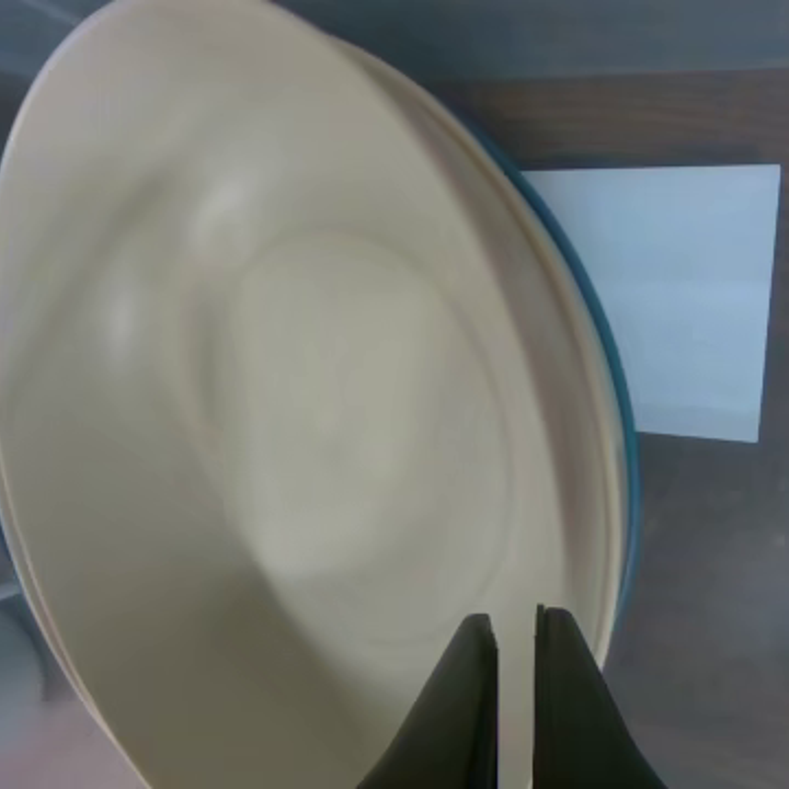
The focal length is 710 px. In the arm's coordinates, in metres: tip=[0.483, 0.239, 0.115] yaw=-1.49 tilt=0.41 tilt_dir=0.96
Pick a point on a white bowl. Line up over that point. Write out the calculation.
White bowl: pixel (301, 450)
Where the gripper would land: (629, 452)
Error right in the image ≈ -0.097 m
Error up in the image ≈ -0.004 m
Image right, in the arm's axes = (cos(yaw), sin(yaw)) = (cos(-1.49), sin(-1.49)) = (0.081, -0.997)
Image up, in the arm's axes = (-sin(yaw), cos(yaw)) = (0.997, 0.081)
Move = error right * image right + error up * image up = -0.097 * (0.081, -0.997) + (-0.004) * (0.997, 0.081) = (-0.012, 0.096) m
Target = tip + move = (0.483, 0.239) + (-0.012, 0.096) = (0.471, 0.335) m
Distance to move = sqrt((-0.012)^2 + 0.096^2) = 0.097 m
Already lined up (within 0.02 m)? 0.097 >= 0.02, so no
